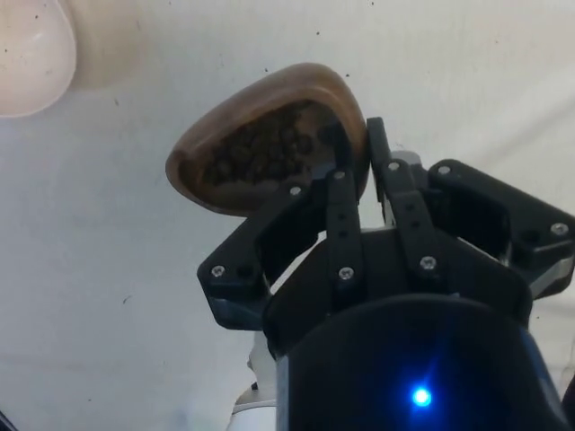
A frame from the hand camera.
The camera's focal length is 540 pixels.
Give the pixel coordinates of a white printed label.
not found
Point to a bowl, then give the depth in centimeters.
x=31, y=54, 41.4cm
